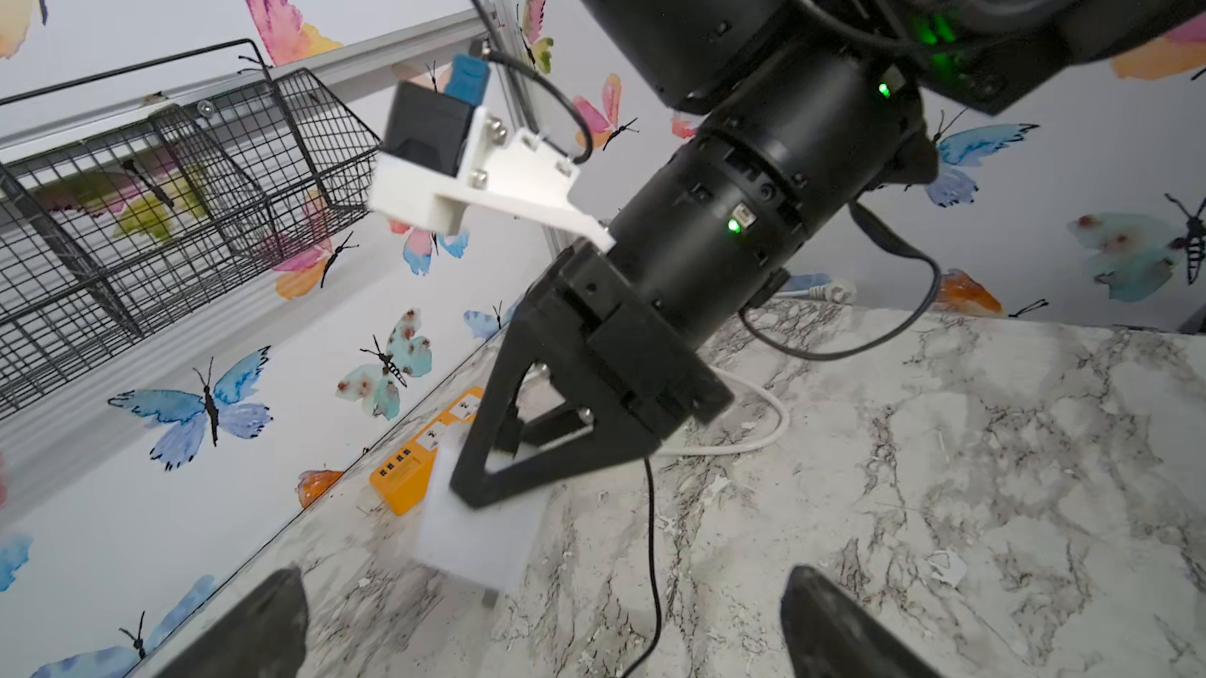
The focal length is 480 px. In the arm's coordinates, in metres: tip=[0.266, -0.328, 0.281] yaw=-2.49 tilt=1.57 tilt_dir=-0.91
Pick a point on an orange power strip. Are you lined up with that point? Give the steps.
Orange power strip: at (400, 479)
Going straight down, the gripper lands: below the image
Error right in the image ≈ -0.205 m
Error up in the image ≈ 0.306 m
Image right, in the arm's axes = (cos(yaw), sin(yaw)) = (cos(-2.49), sin(-2.49)) = (-0.795, -0.606)
Image up, in the arm's axes = (-sin(yaw), cos(yaw)) = (0.606, -0.795)
Move = error right × image right + error up × image up = -0.205 × (-0.795, -0.606) + 0.306 × (0.606, -0.795) = (0.348, -0.119) m
Goal = tip + move = (0.266, -0.328) + (0.348, -0.119) = (0.614, -0.447) m
Length of the move = √(0.348² + (-0.119)²) = 0.368 m
Lined up (within 0.02 m)? 0.368 ≥ 0.02, so no
